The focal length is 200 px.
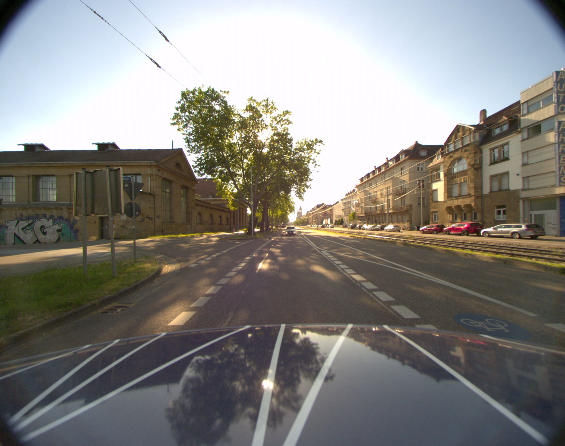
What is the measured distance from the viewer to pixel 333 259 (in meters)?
8.72

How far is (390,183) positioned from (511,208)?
26750mm

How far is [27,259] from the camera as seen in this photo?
7.92 meters

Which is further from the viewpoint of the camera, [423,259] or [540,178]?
[540,178]

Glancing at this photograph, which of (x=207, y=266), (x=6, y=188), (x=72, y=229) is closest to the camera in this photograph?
(x=207, y=266)

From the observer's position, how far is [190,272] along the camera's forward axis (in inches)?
277

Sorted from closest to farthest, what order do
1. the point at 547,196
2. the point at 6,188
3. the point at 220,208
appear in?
the point at 547,196 → the point at 6,188 → the point at 220,208

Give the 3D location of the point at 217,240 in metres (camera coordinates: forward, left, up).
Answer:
(19.51, 6.48, -1.46)

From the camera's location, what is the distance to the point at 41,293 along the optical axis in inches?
170

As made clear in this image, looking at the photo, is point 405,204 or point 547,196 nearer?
point 547,196

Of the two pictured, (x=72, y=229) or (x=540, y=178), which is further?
(x=540, y=178)

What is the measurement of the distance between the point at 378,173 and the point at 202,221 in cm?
4895

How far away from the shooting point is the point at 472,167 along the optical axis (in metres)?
27.0

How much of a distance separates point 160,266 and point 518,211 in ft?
115

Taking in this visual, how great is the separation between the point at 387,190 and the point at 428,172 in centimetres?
847

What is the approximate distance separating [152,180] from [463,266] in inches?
1002

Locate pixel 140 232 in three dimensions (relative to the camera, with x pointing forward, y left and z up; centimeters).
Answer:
(1918, 1384, -74)

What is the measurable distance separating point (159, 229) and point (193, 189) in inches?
383

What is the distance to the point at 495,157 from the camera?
25575 millimetres

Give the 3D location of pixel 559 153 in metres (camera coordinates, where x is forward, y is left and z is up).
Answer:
(18.32, -25.43, 6.59)

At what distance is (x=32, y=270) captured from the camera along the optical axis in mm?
6506

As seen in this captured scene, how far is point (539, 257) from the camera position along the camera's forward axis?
9.30m

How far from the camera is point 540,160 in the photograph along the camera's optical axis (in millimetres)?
20734
